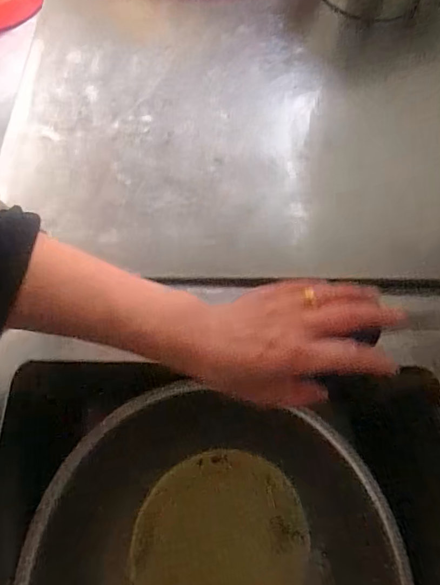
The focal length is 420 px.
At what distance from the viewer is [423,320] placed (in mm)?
438

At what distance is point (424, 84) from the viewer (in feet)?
1.700

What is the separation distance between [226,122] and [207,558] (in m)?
0.505

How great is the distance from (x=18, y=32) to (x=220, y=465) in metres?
1.749

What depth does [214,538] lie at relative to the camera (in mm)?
522

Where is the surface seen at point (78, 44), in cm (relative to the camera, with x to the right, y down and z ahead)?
(-20.3, -35.7, 56.1)

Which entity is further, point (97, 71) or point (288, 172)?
point (97, 71)

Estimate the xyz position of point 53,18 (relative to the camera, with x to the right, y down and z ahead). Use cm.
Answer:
(-25.0, -41.3, 58.1)

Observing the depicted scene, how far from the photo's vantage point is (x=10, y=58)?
156.1cm

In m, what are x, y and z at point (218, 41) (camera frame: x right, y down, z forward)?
(-0.002, -0.351, 0.552)

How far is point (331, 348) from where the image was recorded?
0.308 metres

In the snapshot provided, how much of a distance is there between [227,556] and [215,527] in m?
0.029

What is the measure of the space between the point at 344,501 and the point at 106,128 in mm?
521

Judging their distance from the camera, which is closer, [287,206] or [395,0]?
[287,206]

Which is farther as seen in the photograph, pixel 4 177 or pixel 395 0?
pixel 395 0

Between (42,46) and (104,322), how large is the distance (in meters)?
0.480

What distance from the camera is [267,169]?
47.7cm

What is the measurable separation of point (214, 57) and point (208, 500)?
56.3 cm

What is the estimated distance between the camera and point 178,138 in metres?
0.495

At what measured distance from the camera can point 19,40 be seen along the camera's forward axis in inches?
59.64

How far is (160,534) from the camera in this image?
518 millimetres
